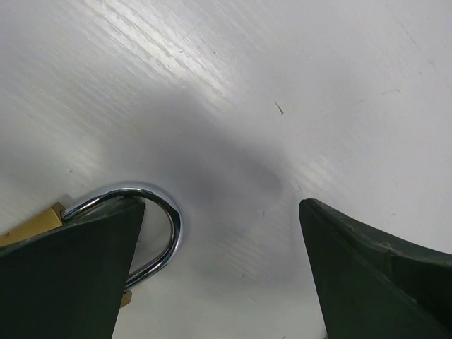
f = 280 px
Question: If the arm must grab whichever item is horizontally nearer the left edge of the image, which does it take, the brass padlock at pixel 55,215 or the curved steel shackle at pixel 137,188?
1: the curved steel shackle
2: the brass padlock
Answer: 2

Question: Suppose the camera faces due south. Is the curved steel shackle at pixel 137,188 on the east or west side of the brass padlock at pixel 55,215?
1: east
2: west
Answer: 2

